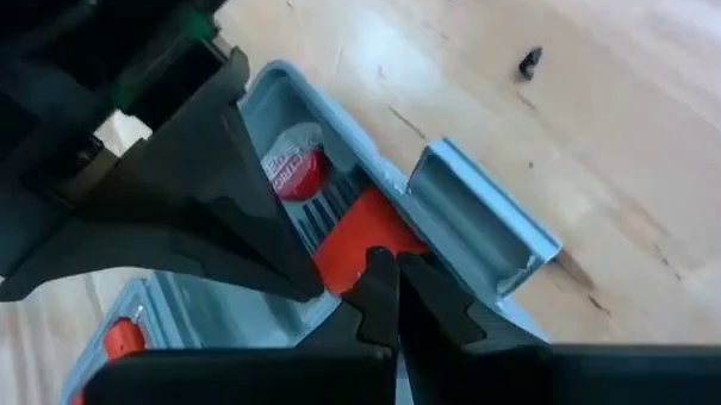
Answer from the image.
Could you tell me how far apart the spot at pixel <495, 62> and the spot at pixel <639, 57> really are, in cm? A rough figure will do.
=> 4 cm
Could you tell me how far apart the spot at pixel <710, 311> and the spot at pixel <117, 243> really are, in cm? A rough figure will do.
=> 15 cm
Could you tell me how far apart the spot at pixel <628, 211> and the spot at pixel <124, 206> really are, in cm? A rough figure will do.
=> 13 cm
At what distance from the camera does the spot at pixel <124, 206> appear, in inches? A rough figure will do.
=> 4 in
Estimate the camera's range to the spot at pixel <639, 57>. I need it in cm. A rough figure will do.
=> 10 cm
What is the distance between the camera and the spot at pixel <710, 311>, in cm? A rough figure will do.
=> 9 cm
